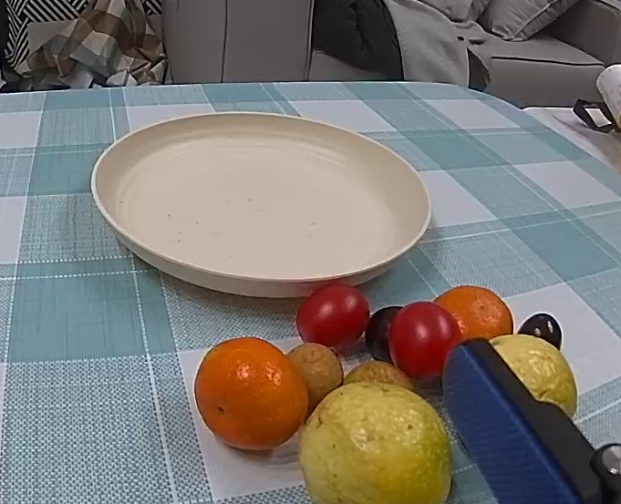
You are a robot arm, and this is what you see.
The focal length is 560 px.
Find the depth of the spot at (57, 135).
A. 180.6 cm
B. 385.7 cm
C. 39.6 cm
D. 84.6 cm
C

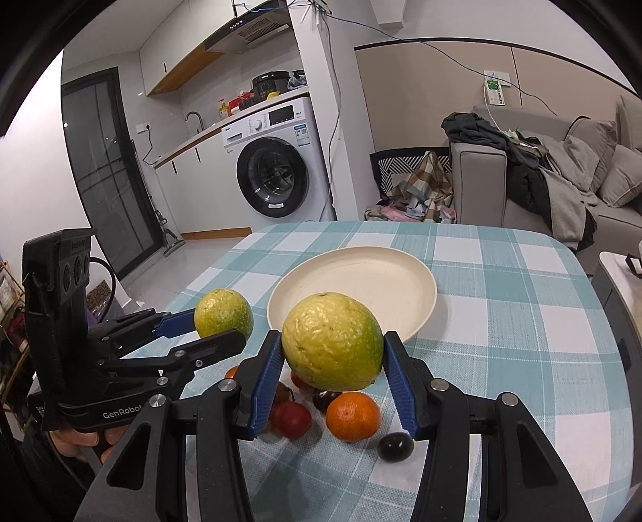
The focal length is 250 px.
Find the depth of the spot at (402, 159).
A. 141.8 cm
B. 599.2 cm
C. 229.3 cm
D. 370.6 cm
A

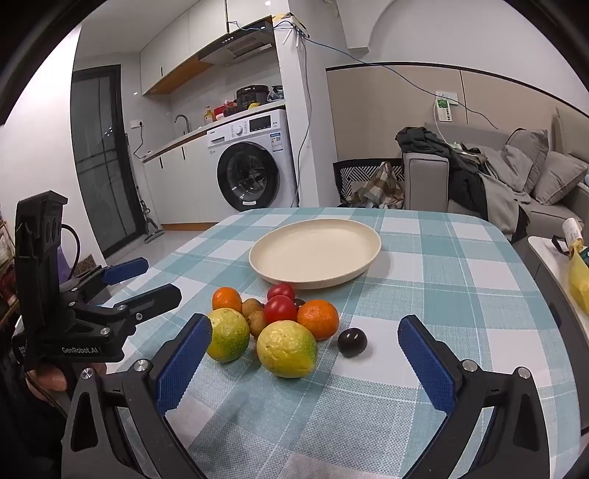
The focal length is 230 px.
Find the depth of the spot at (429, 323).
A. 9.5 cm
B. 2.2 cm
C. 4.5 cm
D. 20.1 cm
D

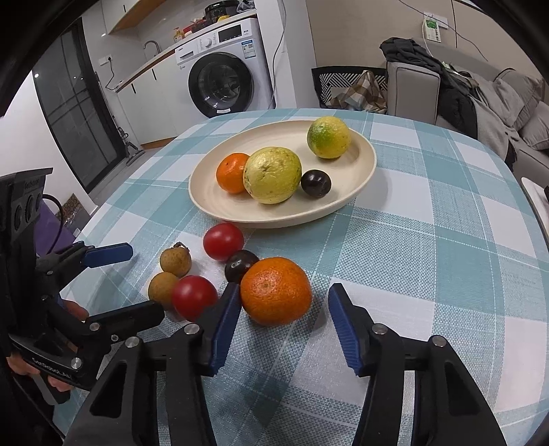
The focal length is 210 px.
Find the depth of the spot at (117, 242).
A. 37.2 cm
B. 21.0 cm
B

